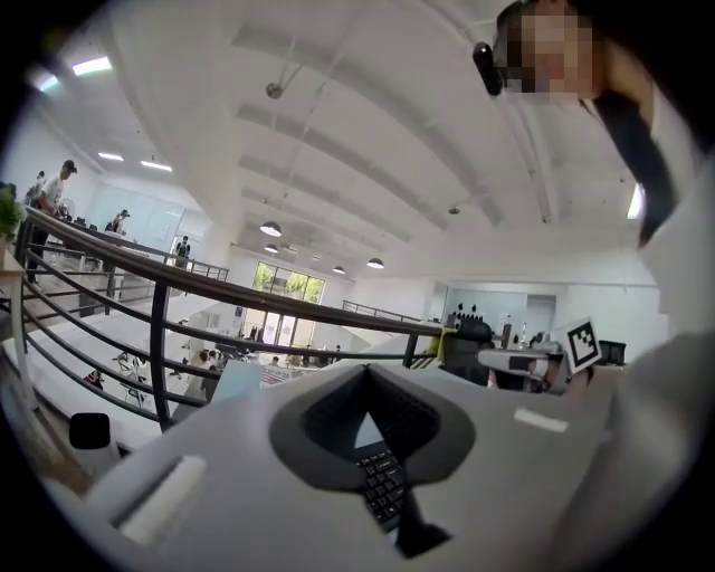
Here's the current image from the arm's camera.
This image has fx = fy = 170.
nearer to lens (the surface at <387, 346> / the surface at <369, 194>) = The surface at <387, 346>
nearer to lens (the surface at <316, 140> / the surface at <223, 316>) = The surface at <316, 140>
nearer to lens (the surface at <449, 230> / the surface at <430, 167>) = The surface at <430, 167>
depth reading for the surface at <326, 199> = 415 centimeters
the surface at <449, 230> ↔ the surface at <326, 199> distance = 358 centimeters
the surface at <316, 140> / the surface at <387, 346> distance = 411 centimeters
